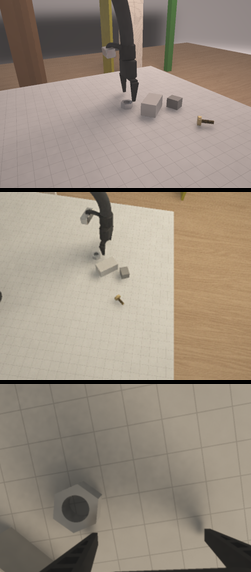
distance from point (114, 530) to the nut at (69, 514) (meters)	0.04
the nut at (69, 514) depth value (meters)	0.14
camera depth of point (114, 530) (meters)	0.15
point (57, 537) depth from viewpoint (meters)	0.15
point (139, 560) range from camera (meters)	0.15
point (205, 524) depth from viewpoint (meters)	0.15
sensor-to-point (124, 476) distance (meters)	0.15
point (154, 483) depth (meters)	0.15
